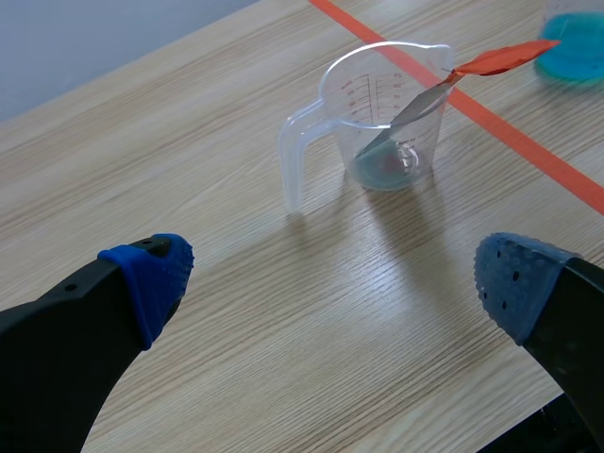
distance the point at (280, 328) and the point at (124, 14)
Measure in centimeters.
About 98 centimeters
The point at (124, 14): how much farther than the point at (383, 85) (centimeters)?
About 61 centimeters
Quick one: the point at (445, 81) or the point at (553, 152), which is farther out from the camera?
The point at (553, 152)
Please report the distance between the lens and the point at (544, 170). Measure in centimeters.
About 29 centimeters
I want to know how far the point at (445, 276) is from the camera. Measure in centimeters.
About 26 centimeters
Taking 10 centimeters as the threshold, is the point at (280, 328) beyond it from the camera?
Yes
